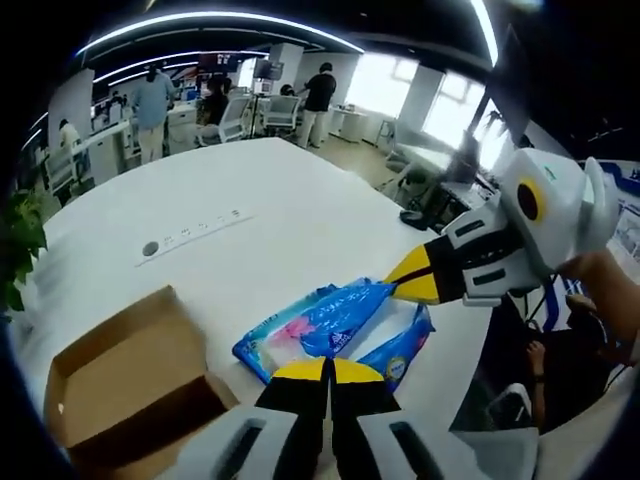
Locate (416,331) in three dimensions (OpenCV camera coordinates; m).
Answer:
(0.066, 0.054, 0.145)

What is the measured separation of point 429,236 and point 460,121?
3952 mm

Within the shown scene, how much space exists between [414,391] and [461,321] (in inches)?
8.26

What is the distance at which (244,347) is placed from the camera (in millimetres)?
220

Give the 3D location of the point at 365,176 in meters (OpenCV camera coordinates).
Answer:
(0.482, -1.145, 2.684)

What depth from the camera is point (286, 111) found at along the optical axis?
2345mm

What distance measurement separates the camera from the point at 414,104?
310.9 centimetres

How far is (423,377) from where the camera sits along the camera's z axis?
0.917 feet

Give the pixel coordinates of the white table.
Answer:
[289, 201]

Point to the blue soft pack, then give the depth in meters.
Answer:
(321, 329), 0.140 meters

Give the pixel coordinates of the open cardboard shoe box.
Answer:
(129,375)

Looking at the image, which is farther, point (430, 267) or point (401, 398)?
point (401, 398)

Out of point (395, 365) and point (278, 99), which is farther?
point (278, 99)

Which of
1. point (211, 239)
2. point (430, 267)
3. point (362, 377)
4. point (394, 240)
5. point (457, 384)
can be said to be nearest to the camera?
point (362, 377)

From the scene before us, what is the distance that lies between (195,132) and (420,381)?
269.5cm

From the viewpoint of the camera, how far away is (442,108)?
282.1 cm

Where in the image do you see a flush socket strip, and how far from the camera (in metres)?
(205,228), 0.388 metres

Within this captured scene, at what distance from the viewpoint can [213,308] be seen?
11.05 inches

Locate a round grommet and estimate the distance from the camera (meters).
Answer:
(150, 249), 0.311 meters

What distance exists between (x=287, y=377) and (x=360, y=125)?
457.3cm

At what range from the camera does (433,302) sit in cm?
14.3

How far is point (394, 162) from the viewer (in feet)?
6.82
